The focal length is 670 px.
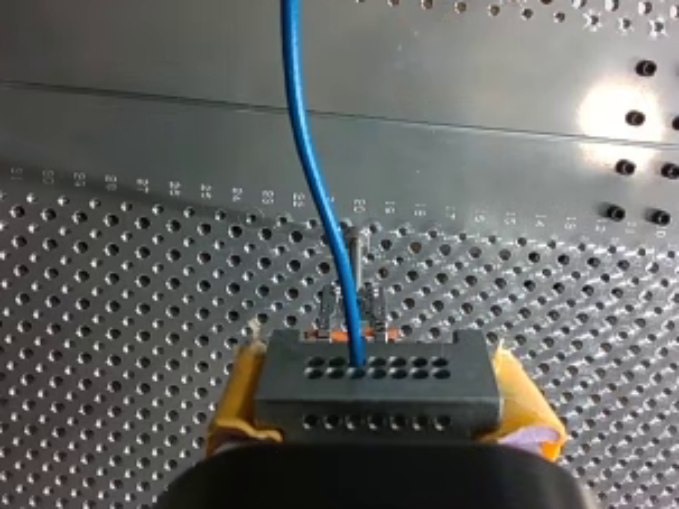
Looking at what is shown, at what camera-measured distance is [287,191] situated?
0.440 meters

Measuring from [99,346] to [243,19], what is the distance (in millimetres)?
240

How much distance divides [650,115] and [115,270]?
1.182ft

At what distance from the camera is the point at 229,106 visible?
429 millimetres

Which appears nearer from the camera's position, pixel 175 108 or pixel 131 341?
pixel 175 108

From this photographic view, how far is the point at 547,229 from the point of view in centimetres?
44.2

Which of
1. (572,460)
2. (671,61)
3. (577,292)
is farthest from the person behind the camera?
(572,460)

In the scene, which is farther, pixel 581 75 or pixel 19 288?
pixel 19 288

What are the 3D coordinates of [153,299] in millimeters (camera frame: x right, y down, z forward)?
(-126, 31, 463)

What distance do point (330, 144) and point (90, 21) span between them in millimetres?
159

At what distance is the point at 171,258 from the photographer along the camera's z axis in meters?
0.457

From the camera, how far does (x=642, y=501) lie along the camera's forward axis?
496 millimetres

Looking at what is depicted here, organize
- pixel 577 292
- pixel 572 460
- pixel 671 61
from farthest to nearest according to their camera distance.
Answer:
pixel 572 460 > pixel 577 292 > pixel 671 61

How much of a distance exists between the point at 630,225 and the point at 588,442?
16.4cm

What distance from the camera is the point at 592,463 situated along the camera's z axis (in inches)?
19.25

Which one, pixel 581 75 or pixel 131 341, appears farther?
pixel 131 341

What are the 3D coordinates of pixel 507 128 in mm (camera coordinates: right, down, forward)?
(106, -79, 425)

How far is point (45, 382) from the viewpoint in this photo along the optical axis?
0.481 metres

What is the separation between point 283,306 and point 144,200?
11.3cm

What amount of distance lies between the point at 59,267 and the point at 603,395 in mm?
386

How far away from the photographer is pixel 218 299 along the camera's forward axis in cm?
46.5

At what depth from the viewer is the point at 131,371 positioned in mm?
478

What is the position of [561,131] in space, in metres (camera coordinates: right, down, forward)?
(0.140, -0.078, 0.424)
